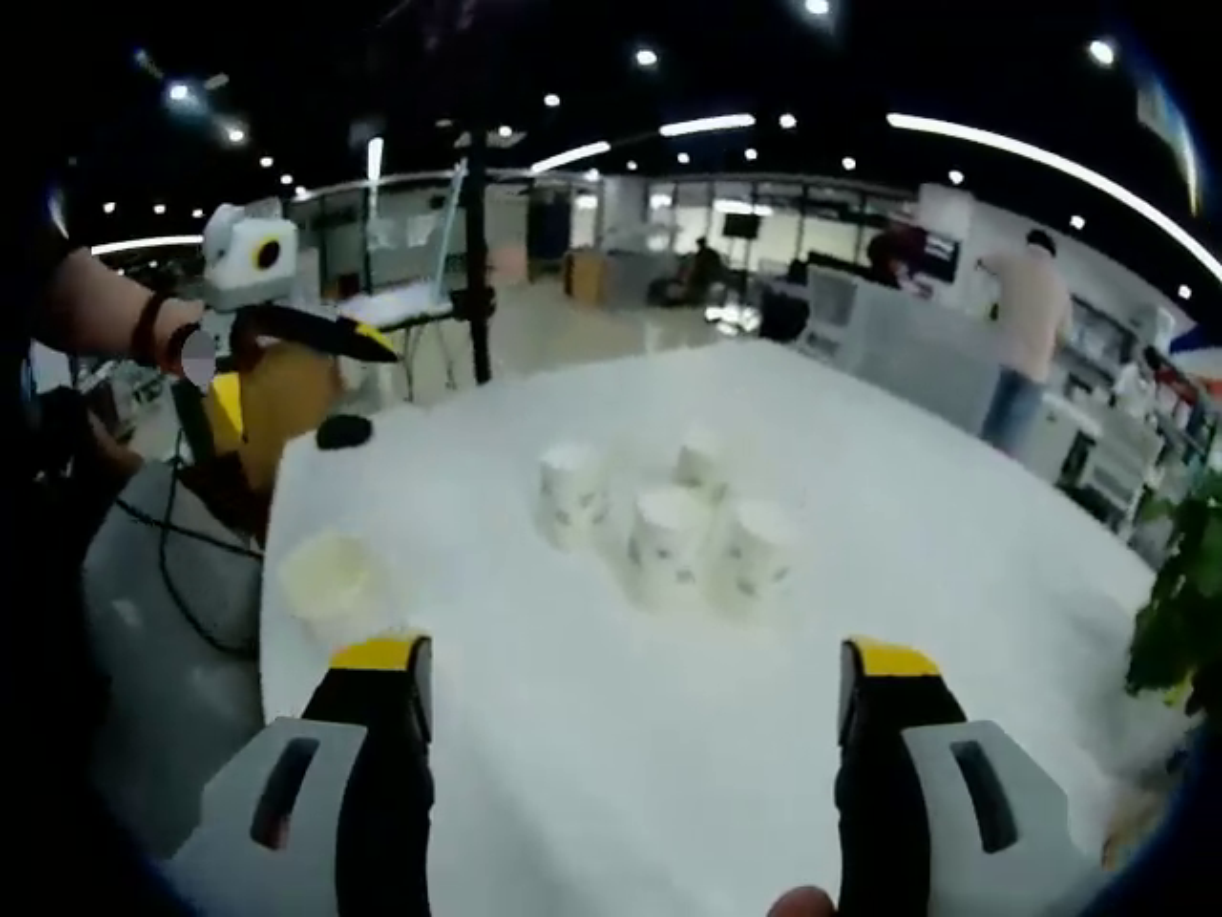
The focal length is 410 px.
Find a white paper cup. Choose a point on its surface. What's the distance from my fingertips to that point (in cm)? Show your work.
Where the fingertips would meet: at (663, 632), depth ~ 12.8 cm
White paper cup: at (701, 453), depth ~ 36.0 cm
Forward = object depth - fingertip depth = 36.0 - 12.8 = 23.2 cm
Right of the fingertips ~ 5.3 cm
Down from the fingertips ~ -6.7 cm
Total distance = sqrt(forward**2 + right**2 + down**2) = sqrt(23.2**2 + 5.3**2 + (-6.7)**2) = 24.7 cm
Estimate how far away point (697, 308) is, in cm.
518.6
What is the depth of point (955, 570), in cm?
34.6
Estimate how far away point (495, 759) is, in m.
0.192
